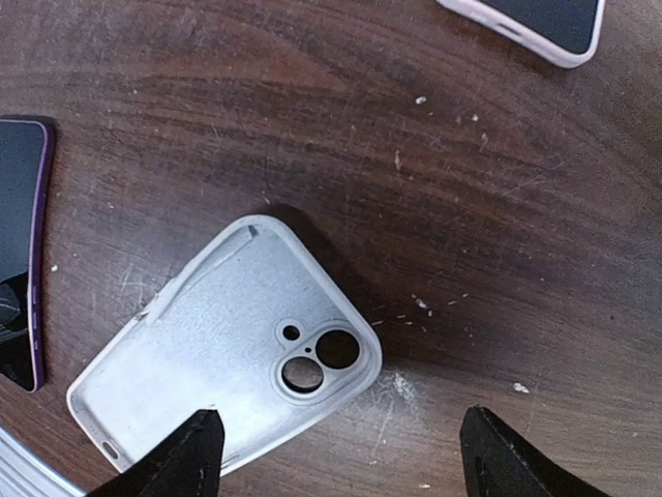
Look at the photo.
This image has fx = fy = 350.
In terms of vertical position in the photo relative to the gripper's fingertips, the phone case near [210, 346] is further up.
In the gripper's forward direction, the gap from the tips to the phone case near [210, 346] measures 0.042 m.
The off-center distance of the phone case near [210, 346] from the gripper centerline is 0.053 m left.
